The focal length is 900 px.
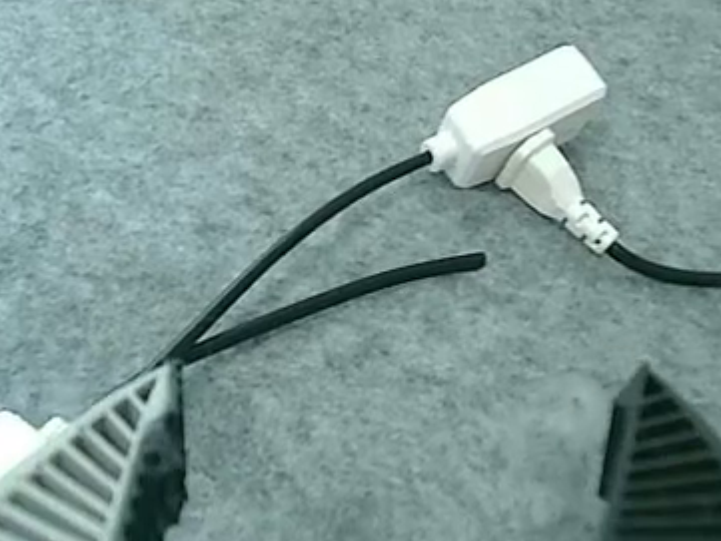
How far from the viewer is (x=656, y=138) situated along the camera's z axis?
1.006 feet

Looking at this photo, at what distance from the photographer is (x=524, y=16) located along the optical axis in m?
0.335

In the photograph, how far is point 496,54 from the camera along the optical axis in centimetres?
32.1

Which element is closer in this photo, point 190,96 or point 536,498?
point 536,498

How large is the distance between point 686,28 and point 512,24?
0.066m

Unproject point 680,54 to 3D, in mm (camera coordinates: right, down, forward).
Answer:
(114, -78, 333)

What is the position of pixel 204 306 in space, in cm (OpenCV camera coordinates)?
(-4.2, 1.0, 24.4)

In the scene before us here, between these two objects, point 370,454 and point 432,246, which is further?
point 432,246

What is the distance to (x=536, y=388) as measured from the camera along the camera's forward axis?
0.244 m

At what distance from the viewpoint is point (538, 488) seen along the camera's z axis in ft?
0.746

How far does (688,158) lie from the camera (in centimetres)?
30.3

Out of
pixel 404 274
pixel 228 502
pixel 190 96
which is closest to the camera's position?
pixel 228 502

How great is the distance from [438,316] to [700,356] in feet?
0.236

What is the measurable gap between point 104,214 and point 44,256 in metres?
0.022

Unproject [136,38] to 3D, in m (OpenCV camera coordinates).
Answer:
(-0.077, -0.080, 0.302)

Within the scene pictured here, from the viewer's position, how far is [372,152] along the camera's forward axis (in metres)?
0.286

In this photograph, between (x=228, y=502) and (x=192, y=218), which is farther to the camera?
(x=192, y=218)

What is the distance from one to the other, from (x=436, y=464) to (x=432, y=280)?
0.055 m

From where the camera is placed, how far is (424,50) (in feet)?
1.041

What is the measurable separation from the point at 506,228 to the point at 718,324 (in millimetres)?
63

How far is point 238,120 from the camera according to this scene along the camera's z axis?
28.6 centimetres

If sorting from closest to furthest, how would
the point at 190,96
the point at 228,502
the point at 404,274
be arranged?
1. the point at 228,502
2. the point at 404,274
3. the point at 190,96

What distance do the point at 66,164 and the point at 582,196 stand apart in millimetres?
154
